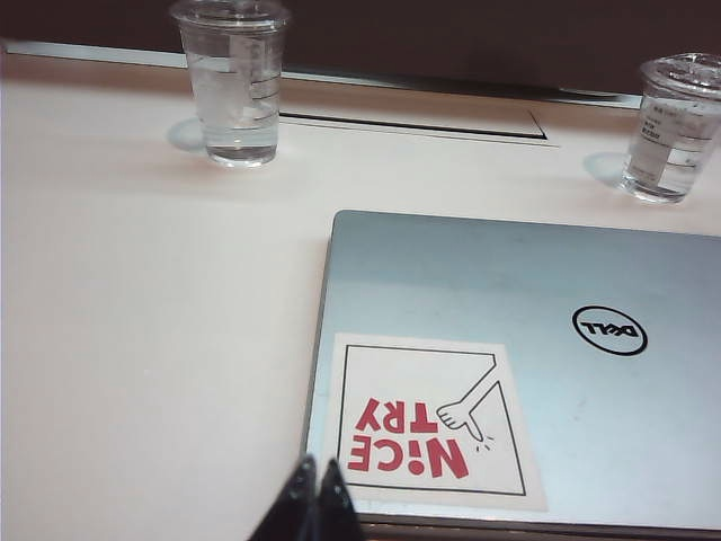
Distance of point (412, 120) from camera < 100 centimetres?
Yes.
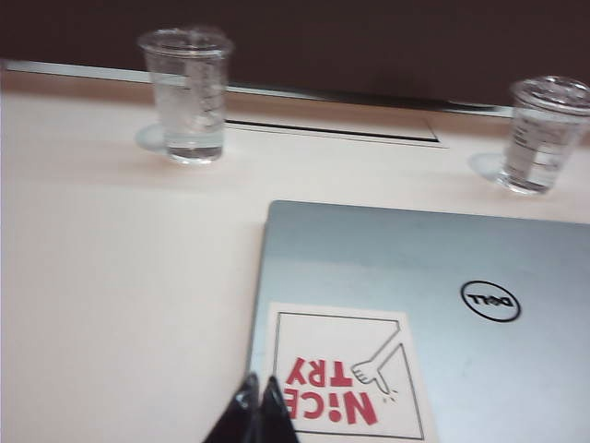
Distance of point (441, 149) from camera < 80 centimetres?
Yes.
